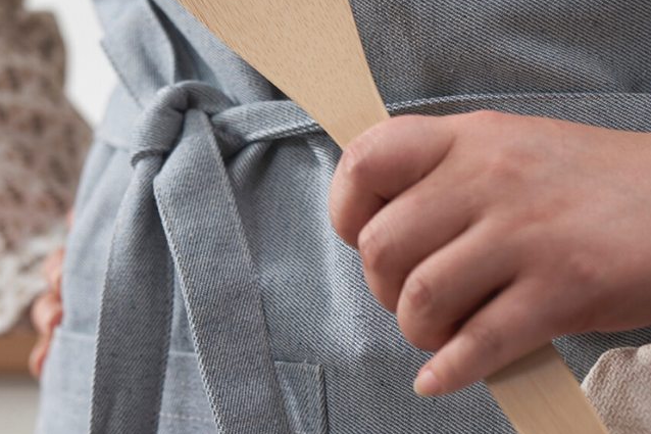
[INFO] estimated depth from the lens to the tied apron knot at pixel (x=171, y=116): 0.591 m
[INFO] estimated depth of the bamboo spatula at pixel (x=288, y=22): 0.493 m
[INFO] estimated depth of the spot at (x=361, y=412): 0.545 m
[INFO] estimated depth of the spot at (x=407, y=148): 0.447 m
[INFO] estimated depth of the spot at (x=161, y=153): 0.591 m
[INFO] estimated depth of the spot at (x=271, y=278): 0.567 m
